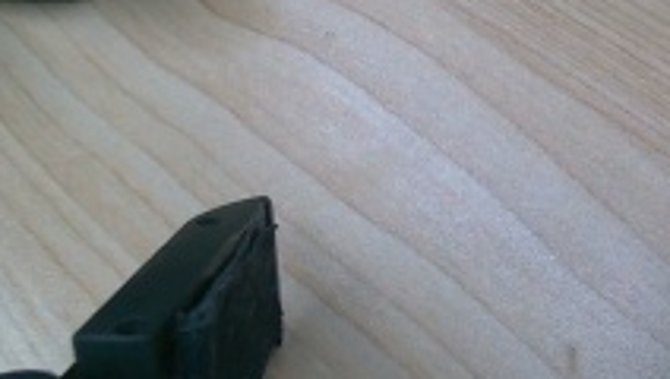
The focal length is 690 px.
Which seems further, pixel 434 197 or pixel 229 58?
pixel 229 58

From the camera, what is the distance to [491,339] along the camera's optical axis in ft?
0.331

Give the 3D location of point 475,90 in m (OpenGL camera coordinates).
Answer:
(0.026, 0.018, -0.124)

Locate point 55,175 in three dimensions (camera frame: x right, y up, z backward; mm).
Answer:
(-47, 2, -128)

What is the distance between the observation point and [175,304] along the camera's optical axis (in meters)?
0.064

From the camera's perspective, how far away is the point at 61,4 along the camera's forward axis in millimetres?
149

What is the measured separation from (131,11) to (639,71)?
10.1cm

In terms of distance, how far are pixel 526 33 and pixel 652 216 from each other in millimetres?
44

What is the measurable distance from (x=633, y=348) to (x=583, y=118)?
0.139 ft

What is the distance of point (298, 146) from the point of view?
0.405ft

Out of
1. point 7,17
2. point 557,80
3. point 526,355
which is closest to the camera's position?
point 526,355

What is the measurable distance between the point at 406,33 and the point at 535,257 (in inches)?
2.07

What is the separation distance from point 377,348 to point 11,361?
55 mm

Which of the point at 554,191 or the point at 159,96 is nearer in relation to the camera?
the point at 554,191

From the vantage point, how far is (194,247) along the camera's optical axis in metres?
0.075

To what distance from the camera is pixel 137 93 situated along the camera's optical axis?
134 millimetres

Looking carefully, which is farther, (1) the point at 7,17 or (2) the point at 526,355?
(1) the point at 7,17

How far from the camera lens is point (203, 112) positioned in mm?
130

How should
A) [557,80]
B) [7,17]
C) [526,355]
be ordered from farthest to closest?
1. [7,17]
2. [557,80]
3. [526,355]

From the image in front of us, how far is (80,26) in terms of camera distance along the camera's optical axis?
0.476ft

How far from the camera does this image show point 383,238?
0.368 ft

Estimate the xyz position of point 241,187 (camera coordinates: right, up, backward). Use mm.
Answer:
(-15, 0, -121)
